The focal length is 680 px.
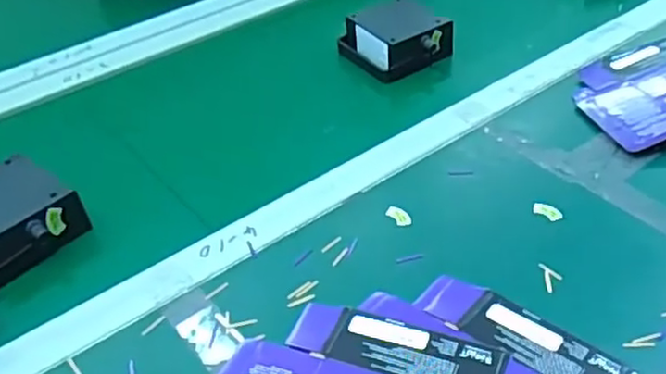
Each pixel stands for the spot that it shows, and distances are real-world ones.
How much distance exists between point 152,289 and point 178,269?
0.077 feet

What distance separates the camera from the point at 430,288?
0.469 metres

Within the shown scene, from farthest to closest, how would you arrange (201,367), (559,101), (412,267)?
(559,101) > (412,267) > (201,367)

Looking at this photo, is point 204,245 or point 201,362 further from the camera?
point 204,245

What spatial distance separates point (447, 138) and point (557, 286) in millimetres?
193

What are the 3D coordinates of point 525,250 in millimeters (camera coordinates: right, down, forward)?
(142, 47, 492)

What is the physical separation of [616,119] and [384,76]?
0.749 ft

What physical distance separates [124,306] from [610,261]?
34.5 centimetres

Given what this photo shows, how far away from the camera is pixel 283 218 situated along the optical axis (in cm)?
54.7

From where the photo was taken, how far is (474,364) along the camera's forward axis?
402 millimetres

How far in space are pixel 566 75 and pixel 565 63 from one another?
0.88 inches

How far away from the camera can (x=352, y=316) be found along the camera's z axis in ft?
1.458

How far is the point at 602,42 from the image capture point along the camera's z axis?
0.711 metres

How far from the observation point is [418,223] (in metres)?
0.525

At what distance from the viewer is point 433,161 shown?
23.13 inches

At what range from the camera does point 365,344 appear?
1.382 ft

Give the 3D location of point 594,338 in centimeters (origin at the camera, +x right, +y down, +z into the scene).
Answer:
(16.8, 9.8, 42.3)

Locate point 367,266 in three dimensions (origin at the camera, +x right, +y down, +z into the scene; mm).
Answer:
(25, 58, 494)

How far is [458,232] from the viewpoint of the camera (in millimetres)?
513

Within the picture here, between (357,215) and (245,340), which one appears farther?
(357,215)

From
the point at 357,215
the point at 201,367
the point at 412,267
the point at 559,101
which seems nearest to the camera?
the point at 201,367

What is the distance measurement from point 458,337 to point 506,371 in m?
0.038

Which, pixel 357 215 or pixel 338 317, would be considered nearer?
pixel 338 317
